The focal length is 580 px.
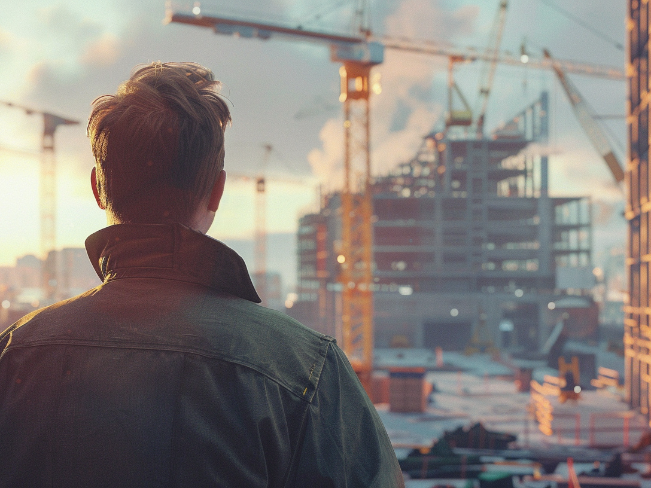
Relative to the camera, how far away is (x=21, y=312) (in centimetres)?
5656

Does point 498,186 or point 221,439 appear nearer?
point 221,439

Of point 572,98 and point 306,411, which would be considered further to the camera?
point 572,98

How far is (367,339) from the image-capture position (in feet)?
113

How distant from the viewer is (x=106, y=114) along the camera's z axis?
1.55 metres

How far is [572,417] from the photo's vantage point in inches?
940

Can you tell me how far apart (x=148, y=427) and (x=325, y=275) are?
76.9 metres

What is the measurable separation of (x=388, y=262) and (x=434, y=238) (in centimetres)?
614

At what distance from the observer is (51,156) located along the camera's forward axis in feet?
204

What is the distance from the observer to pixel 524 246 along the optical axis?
74190 millimetres

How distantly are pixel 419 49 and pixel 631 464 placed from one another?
67930mm

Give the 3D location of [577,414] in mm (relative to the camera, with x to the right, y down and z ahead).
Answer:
(10640, 7209, 24376)

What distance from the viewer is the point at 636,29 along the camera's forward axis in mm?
26387

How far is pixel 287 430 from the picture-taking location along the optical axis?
55.3 inches

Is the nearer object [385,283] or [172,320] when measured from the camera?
[172,320]

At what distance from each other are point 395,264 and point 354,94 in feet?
121

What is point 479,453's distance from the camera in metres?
17.9

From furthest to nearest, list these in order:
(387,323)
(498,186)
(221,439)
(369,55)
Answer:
(498,186) > (387,323) > (369,55) > (221,439)

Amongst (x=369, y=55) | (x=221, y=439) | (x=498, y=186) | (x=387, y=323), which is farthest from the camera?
(x=498, y=186)

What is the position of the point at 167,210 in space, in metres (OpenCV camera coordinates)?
(-0.43, -0.09, 1.54)

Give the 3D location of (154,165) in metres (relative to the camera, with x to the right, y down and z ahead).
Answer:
(-0.45, -0.21, 1.52)

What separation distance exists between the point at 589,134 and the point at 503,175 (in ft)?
62.3

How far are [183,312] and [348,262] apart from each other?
36279 mm
